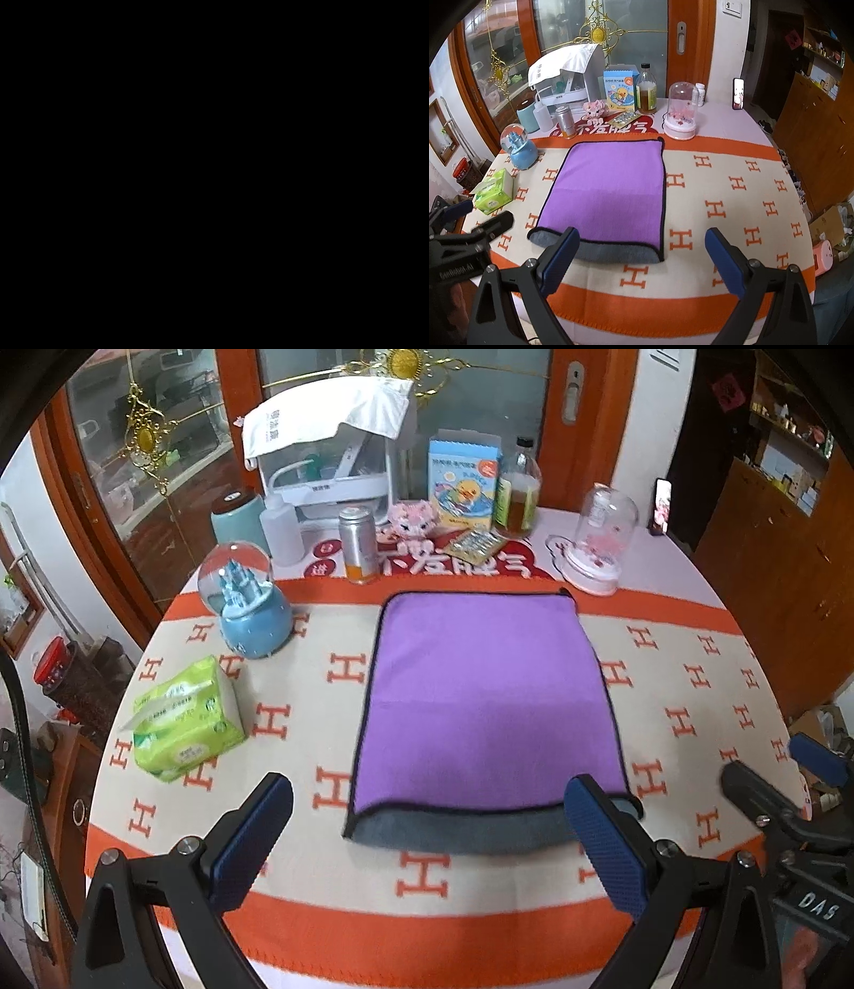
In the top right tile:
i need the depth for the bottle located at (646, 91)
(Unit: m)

0.512 meters

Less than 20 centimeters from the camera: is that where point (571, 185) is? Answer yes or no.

No

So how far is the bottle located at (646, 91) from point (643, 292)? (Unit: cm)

58.7 centimeters

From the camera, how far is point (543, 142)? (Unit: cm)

52.1 centimeters

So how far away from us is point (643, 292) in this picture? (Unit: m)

0.248 meters

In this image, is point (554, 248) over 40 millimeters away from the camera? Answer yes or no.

Yes

